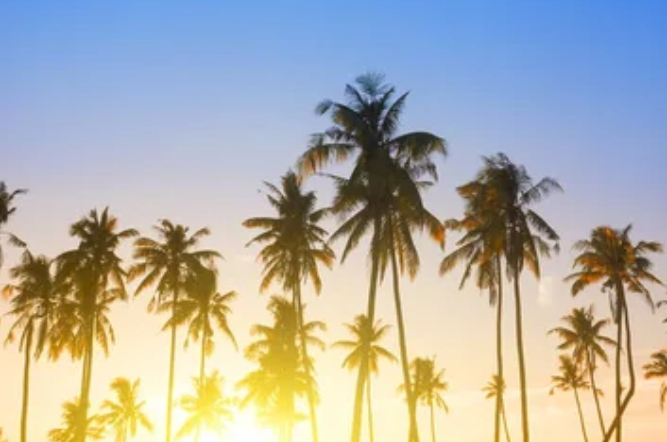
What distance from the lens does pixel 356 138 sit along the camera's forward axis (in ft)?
111

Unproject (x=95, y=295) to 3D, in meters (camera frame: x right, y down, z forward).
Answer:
(-14.73, 4.62, 44.81)

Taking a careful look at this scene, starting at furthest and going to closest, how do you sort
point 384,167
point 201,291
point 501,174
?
point 201,291 → point 501,174 → point 384,167

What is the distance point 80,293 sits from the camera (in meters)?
45.1

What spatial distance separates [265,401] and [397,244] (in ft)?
98.8

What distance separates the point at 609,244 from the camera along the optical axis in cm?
4649

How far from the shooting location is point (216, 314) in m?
52.7

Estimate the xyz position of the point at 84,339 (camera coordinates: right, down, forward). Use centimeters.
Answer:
(-1598, 757, 4639)

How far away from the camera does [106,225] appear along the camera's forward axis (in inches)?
1783

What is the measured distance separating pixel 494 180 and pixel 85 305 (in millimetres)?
25928

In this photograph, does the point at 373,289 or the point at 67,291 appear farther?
the point at 67,291

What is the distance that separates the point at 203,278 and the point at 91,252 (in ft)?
23.5

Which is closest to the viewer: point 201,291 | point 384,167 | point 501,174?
point 384,167

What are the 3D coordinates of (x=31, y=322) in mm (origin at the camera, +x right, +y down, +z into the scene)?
(-19768, 6613, 47356)

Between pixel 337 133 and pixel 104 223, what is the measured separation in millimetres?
18632

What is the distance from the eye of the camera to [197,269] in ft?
155

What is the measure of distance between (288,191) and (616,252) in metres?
21.3

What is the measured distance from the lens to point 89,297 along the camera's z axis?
44.7 meters

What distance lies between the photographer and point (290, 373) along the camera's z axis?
183 ft

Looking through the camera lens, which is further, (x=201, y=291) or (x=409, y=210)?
(x=201, y=291)

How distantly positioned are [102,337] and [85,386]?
3348 millimetres

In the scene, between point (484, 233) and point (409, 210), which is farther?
point (484, 233)

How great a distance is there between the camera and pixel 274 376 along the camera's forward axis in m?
57.4
